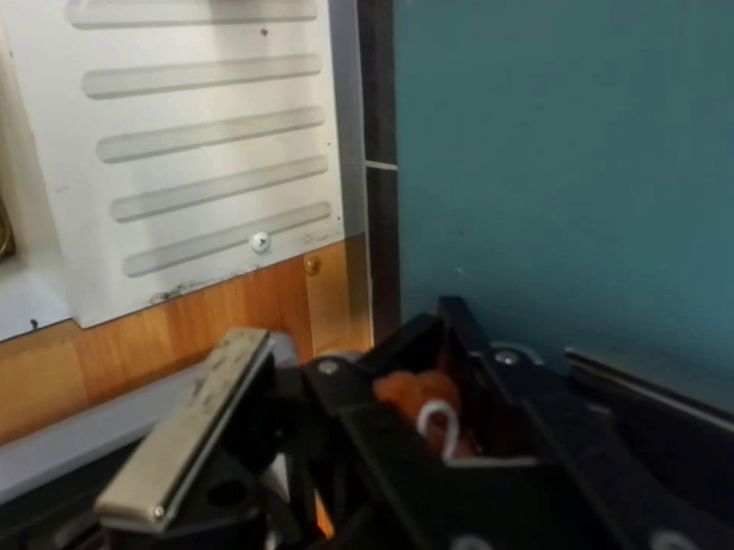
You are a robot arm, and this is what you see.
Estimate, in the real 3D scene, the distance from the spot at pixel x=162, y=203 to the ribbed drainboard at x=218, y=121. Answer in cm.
3.2
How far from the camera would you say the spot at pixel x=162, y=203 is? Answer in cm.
17.5
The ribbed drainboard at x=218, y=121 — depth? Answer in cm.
18.0
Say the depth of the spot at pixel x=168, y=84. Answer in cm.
16.6
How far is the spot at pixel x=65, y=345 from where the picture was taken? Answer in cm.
16.3
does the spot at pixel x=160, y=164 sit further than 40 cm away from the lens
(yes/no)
No
